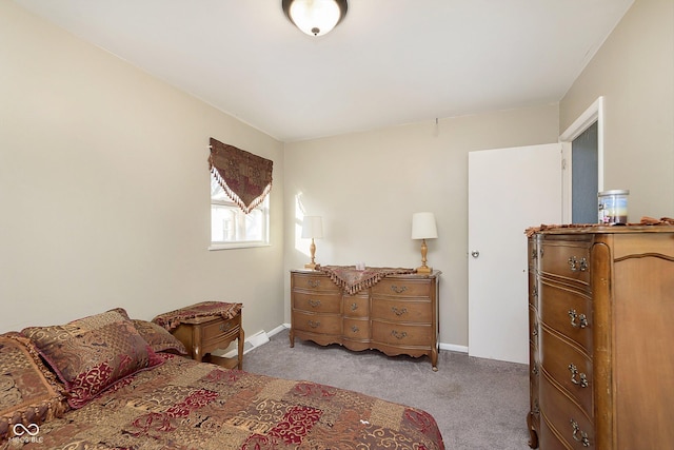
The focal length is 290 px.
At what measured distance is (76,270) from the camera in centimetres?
189

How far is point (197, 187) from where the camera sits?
280cm

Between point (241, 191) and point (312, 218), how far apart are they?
882 millimetres

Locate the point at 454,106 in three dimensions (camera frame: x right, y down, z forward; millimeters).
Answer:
(1218, -1223, 3031)

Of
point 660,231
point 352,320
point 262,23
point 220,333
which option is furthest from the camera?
point 352,320

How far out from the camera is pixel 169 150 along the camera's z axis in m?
2.53

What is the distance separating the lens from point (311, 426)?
42.9 inches

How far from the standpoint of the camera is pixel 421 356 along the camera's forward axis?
3078 mm

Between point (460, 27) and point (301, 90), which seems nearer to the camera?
point (460, 27)

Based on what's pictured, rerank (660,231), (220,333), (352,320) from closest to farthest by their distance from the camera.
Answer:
(660,231)
(220,333)
(352,320)

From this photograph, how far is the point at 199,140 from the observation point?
9.27ft

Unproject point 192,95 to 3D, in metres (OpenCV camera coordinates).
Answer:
(-1.36, -1.22, 2.74)

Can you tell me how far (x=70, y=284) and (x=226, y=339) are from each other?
1.15 metres

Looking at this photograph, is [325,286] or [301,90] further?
[325,286]

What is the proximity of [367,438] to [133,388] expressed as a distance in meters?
1.14

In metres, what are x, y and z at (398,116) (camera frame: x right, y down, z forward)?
(0.69, -1.21, 3.27)

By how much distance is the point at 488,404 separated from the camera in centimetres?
224

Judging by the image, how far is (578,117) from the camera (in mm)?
2385

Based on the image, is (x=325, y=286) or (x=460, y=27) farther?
(x=325, y=286)

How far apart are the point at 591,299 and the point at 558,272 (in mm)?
274

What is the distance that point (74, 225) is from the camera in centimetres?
189

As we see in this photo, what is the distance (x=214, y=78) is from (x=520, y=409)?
3.54 meters

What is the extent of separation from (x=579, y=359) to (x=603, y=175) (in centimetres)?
147
